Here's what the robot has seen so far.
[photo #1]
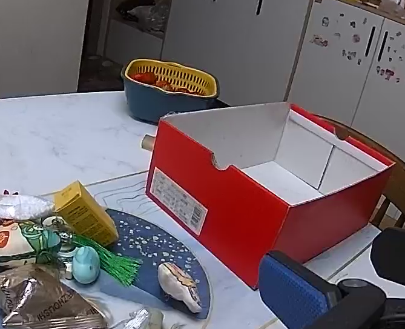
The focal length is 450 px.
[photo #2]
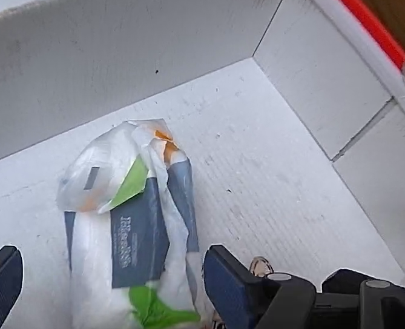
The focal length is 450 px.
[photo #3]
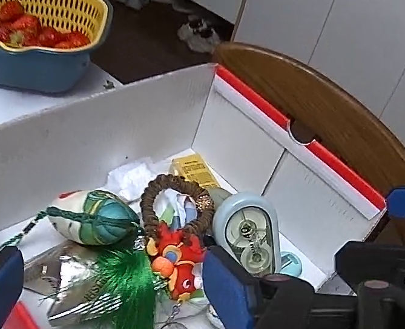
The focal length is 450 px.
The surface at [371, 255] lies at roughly 18.4 cm from the camera.
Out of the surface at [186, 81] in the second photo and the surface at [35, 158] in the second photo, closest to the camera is the surface at [35, 158] in the second photo.
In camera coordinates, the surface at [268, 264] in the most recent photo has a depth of 36.3 cm.
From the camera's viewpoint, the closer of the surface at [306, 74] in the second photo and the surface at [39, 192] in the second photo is the surface at [39, 192] in the second photo.
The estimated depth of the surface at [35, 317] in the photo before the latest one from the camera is 21.9 cm.
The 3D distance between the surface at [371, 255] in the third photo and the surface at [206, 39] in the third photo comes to 216.3 cm.
